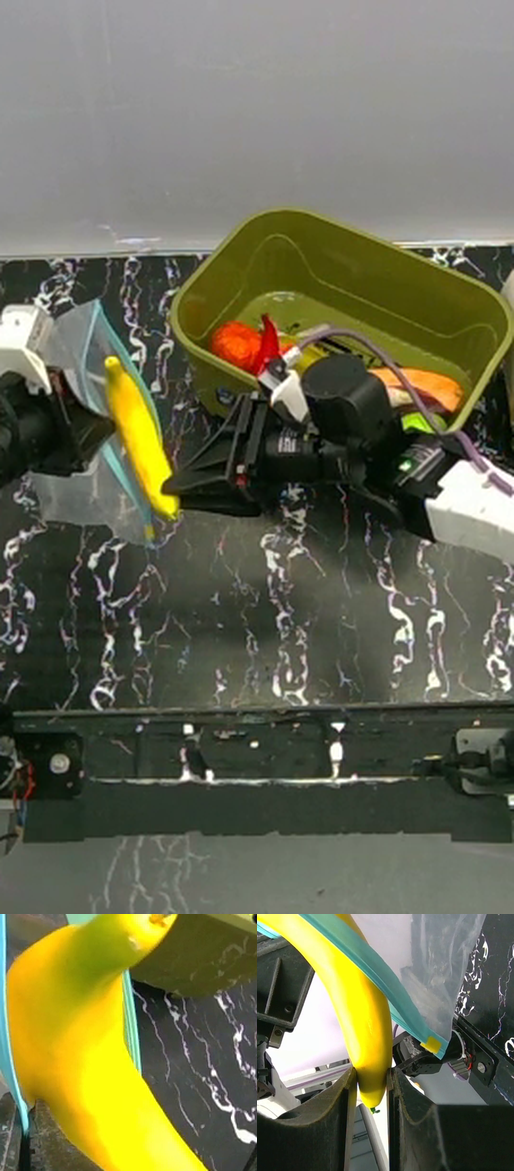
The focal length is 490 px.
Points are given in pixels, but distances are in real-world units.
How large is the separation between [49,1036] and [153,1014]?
14.32 inches

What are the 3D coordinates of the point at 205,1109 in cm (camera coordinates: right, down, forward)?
(7.1, 6.4, 49.2)

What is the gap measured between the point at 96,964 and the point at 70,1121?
48 mm

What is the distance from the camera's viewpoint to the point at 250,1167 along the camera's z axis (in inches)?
7.95

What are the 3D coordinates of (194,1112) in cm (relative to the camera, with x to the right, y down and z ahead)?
(6.0, 6.6, 48.3)

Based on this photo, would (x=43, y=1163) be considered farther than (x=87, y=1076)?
No

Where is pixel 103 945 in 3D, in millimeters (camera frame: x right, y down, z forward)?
(-6, -21, 106)

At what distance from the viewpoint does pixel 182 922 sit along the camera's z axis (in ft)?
1.13

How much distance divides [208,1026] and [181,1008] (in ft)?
0.12

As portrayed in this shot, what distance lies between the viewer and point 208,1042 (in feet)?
1.69

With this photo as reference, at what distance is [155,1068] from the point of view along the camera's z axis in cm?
47.1

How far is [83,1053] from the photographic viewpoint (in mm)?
130

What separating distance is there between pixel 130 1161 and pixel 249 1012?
436 mm

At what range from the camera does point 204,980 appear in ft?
1.44

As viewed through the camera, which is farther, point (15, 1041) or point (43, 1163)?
point (15, 1041)

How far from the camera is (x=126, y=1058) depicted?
0.467 feet

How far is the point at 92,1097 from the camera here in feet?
0.45

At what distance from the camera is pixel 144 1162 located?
14.7 centimetres

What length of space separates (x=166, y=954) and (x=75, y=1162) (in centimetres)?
31.8

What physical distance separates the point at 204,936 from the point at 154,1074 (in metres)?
0.15
